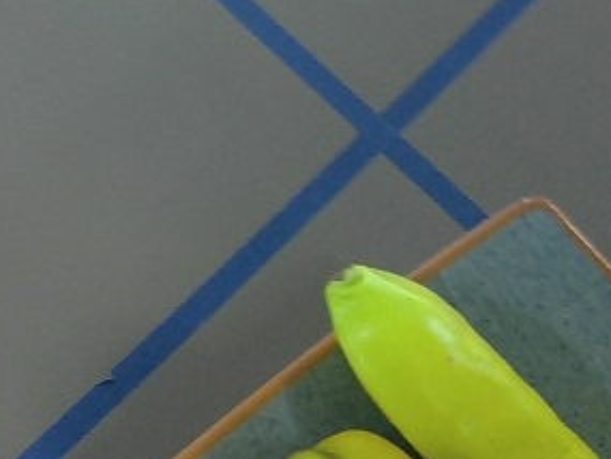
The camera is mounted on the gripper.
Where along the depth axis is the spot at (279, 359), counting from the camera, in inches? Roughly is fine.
About 14 in from the camera.
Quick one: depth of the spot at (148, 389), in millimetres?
Maybe 342 mm.
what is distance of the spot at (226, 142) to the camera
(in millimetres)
About 367 mm from the camera.
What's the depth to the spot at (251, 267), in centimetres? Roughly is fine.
Roughly 36 cm.
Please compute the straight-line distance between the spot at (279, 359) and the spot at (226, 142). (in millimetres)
They're about 81 mm apart.
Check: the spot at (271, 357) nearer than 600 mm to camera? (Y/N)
Y
